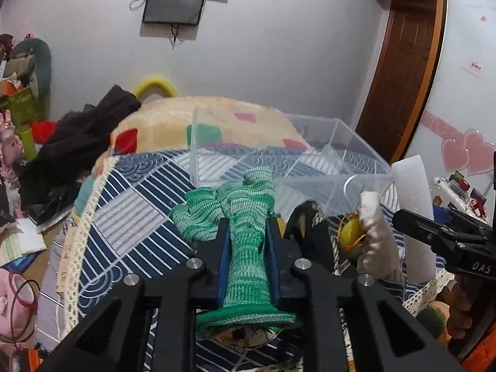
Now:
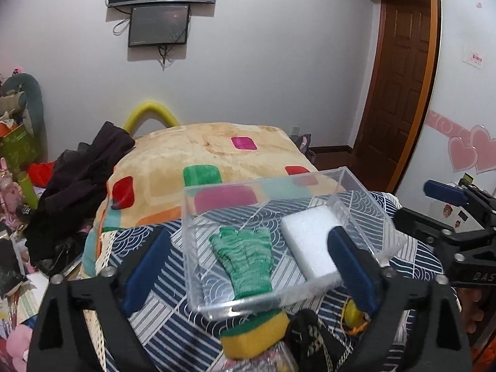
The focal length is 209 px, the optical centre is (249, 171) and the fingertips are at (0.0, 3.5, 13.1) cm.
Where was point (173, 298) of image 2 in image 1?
[168, 206]
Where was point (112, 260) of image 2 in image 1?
[114, 174]
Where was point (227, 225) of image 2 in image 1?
[228, 155]
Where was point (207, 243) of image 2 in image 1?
[207, 167]
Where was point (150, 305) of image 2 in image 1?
[144, 212]
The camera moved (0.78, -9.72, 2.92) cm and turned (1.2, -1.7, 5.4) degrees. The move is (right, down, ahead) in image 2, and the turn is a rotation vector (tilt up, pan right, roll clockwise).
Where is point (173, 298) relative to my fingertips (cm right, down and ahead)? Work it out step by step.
In image 1: (168, 206)
Lens distortion: too large to triangulate
Depth by eye ≈ 20.5 cm
Right of the camera ≈ -9.2 cm
Down from the camera ≈ 15.2 cm
Offset = (right, down, depth) - fingertips = (-9.2, 15.2, 20.5) - (0.0, 3.5, 13.1) = (-9.2, 11.7, 7.4) cm
Between the fingers? no
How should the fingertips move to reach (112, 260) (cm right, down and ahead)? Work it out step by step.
In image 1: (114, 174)
Lens distortion: too large to triangulate
Depth by eye ≈ 22.7 cm
Right of the camera ≈ -19.2 cm
Down from the camera ≈ 12.5 cm
Offset = (right, down, depth) - fingertips = (-19.2, 12.5, 22.7) - (0.0, 3.5, 13.1) = (-19.2, 9.0, 9.6) cm
Between the fingers? no
